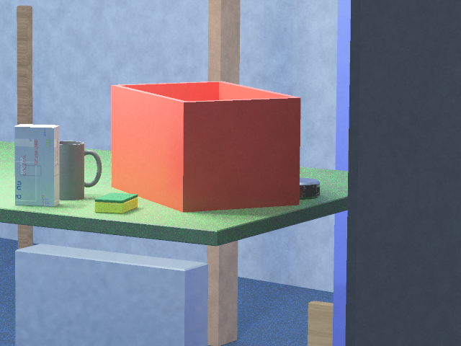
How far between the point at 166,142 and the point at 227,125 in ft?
0.446

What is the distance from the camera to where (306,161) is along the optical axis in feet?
25.672

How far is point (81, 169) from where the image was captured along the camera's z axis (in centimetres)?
435.4

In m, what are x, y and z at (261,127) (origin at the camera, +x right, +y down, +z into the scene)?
(0.063, -0.092, 4.251)

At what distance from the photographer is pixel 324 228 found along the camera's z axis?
25.594ft

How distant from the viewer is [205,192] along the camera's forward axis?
13.831 feet

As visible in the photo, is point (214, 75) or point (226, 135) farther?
point (214, 75)

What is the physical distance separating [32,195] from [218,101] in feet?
1.398

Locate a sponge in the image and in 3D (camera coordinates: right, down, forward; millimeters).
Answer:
(116, 203), at (-226, 60, 4172)

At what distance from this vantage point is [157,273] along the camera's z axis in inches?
223.23

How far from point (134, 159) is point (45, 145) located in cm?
24.4

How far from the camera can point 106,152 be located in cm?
512.2

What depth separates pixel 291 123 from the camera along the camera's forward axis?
168.44 inches

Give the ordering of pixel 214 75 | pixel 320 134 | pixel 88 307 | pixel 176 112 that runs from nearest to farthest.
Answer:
pixel 176 112 → pixel 88 307 → pixel 214 75 → pixel 320 134

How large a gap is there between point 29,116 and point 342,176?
9.685 ft

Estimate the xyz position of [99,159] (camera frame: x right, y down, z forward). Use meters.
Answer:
(-0.272, -0.028, 4.372)

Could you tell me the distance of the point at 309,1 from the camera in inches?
304.81

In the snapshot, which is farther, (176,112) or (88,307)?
(88,307)
